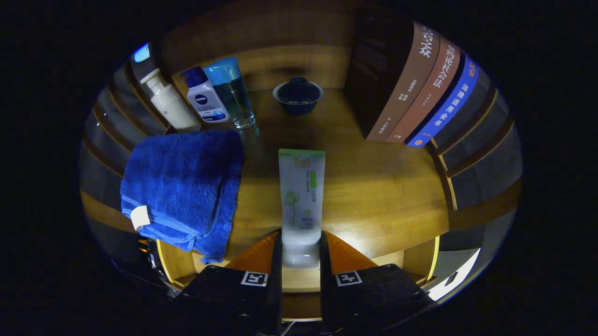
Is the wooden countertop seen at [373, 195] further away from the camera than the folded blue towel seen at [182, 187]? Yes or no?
Yes
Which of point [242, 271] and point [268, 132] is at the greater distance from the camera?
Point [268, 132]
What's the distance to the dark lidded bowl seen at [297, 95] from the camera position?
18.6 cm
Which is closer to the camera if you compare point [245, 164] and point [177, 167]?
Point [177, 167]
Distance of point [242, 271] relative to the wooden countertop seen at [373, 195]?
17.4 cm
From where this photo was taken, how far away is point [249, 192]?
18.5 cm
